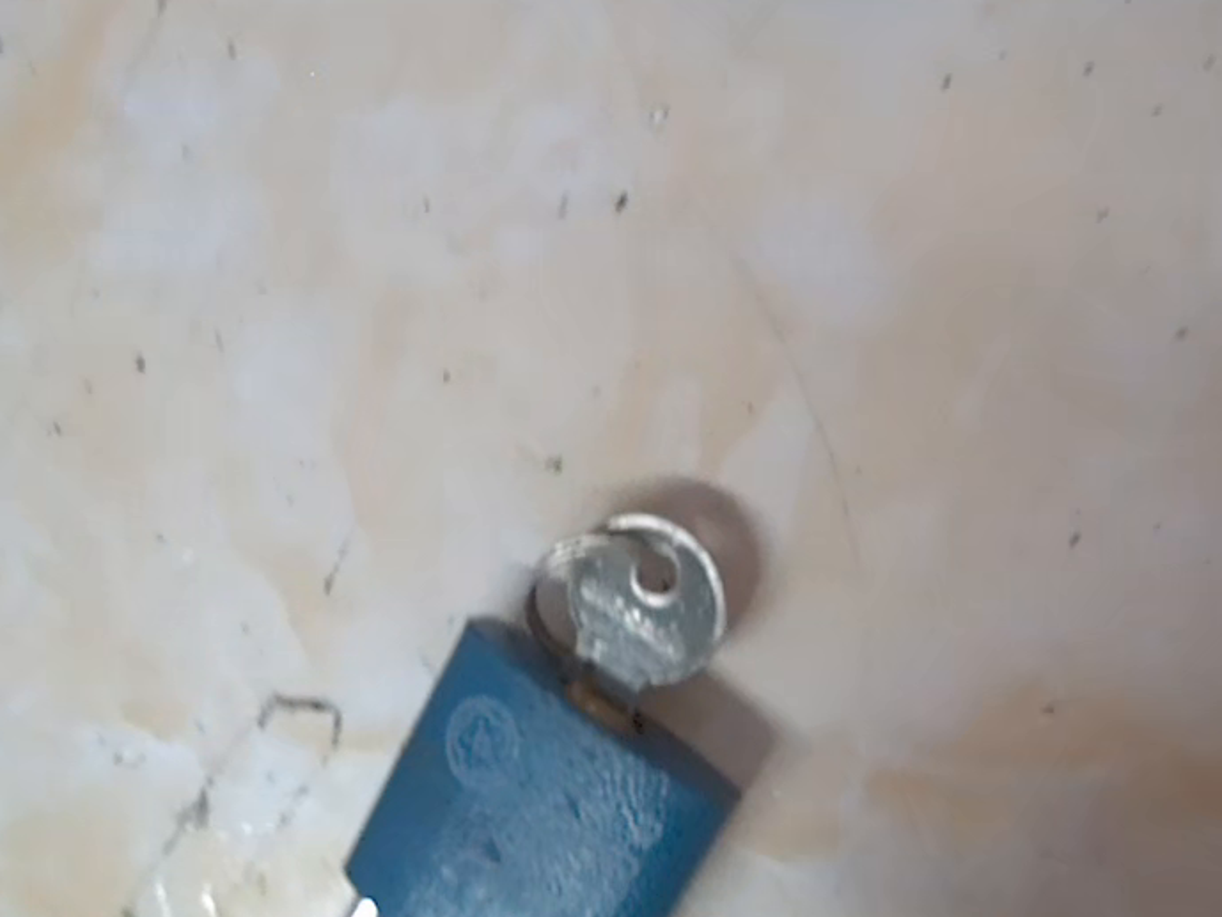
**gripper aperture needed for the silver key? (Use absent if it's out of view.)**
1 inch.

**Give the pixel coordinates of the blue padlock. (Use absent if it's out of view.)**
(x=547, y=822)

